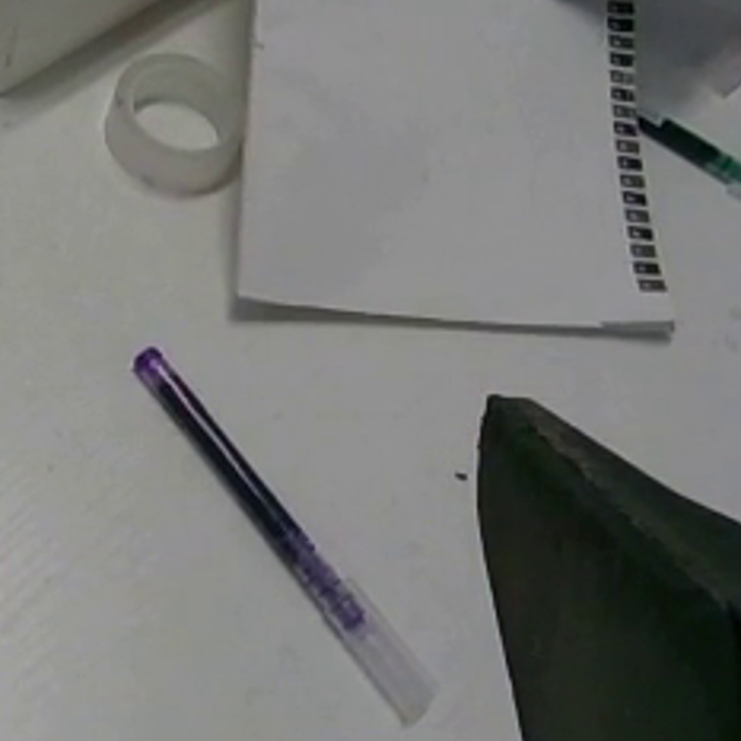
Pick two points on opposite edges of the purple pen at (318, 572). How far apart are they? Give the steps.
Actual span ≈ 14.2 cm
Edge pixels: (148, 352), (424, 710)
Span in pixels = √((424 − 148)² + (710 − 352)²) = 452 px
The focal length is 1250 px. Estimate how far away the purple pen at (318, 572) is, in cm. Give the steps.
Distance = focal length × actual span / span in pixels = 1250 × 14.2 / 452 = 39.3 cm
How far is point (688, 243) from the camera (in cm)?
52.4
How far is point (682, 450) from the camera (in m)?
0.47
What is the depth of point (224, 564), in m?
0.39
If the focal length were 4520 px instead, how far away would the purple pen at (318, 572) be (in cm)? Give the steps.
Distance = focal length × actual span / span in pixels = 4520 × 14.2 / 452 = 142.0 cm
